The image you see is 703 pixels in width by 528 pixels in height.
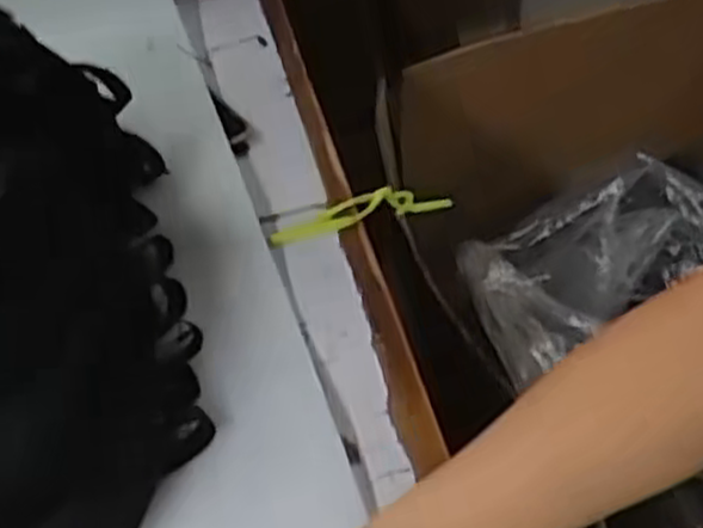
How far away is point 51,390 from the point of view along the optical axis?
1.566ft

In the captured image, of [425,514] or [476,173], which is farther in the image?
[476,173]

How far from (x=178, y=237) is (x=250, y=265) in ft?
0.187

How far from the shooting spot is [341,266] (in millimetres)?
635

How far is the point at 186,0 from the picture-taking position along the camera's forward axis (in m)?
0.792

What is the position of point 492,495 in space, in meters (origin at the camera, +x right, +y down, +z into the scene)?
(0.065, 0.107, 0.437)

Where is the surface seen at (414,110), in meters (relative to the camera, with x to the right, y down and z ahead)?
(0.072, -0.174, 1.043)

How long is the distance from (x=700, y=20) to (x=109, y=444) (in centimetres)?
99.7

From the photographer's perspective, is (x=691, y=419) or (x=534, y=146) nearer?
(x=691, y=419)

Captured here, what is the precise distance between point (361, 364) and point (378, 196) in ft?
0.464

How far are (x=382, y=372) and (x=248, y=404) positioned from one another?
0.083 m

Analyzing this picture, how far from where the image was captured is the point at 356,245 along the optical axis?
0.652m

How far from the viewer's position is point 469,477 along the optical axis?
1.445 ft

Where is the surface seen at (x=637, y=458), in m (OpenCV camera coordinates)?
(0.130, 0.088, 0.426)

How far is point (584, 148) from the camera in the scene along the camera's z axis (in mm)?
1226

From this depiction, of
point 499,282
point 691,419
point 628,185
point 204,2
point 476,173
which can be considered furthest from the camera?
point 476,173

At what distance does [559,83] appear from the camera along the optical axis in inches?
44.53

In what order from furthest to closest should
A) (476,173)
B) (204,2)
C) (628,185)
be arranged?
1. (476,173)
2. (628,185)
3. (204,2)

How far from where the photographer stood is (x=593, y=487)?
43.2cm

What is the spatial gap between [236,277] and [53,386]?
162mm

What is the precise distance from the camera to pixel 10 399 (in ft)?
1.523

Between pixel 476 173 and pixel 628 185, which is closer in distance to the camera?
pixel 628 185

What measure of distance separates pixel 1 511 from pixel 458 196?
2.632 feet
